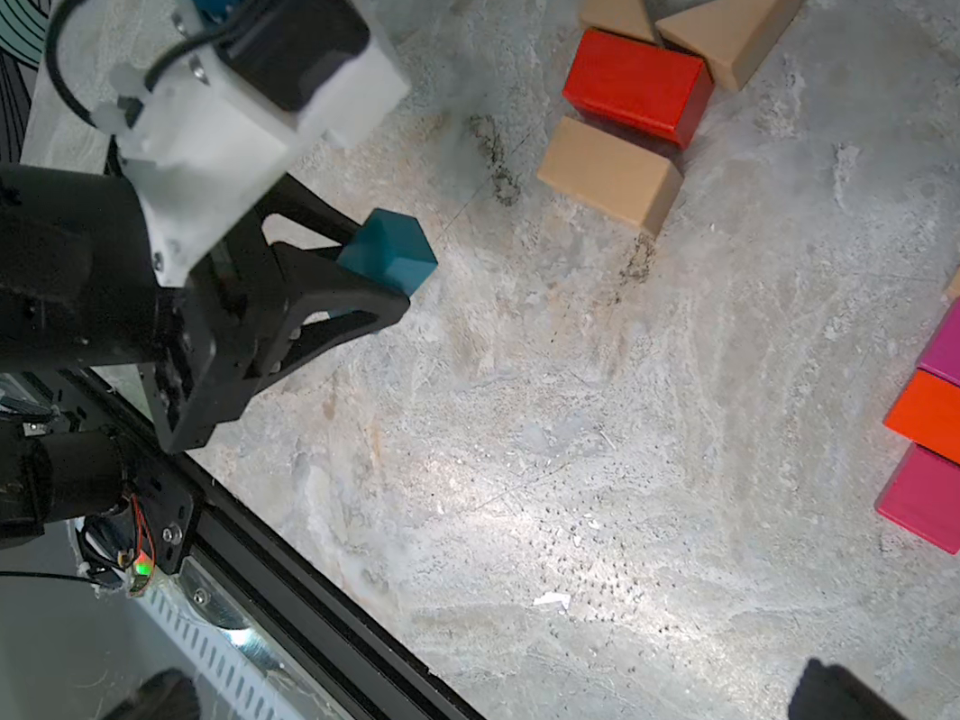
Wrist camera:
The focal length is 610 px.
### Longest visible extent of the red block at pixel column 635, row 85 (metres)? Number only.
0.064

### Looking at this photo, what's the depth of the red block at pixel column 635, row 85 (metres)? Number only.
0.278

### Depth estimate for the tan block at pixel column 607, row 172, please. Give it in metres. Number only.
0.281

